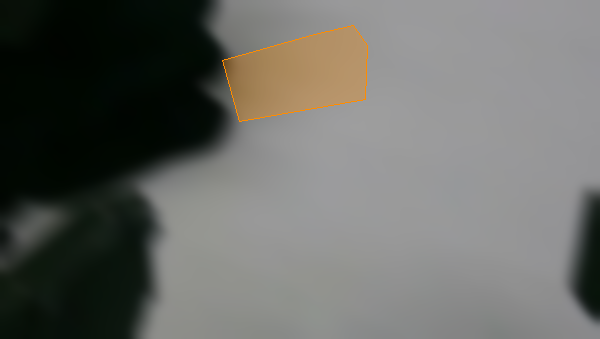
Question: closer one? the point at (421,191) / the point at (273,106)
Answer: the point at (421,191)

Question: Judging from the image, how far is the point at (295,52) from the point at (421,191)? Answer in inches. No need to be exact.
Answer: ~4 inches

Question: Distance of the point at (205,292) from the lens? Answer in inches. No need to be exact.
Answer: ~7 inches

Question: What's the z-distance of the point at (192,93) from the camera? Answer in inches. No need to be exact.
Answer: ~8 inches

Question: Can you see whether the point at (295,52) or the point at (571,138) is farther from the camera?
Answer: the point at (295,52)

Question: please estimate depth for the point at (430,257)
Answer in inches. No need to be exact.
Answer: ~7 inches

